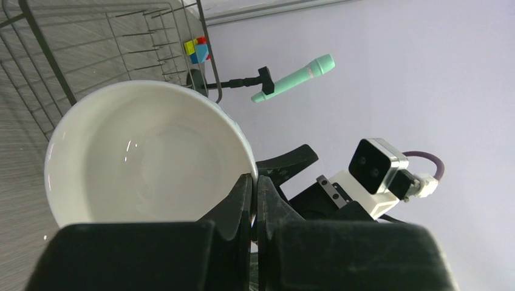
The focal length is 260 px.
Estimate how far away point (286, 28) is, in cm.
82.1
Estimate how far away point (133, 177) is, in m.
0.171
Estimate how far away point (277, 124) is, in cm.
83.8
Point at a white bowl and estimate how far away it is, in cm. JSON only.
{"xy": [149, 153], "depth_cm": 17.0}
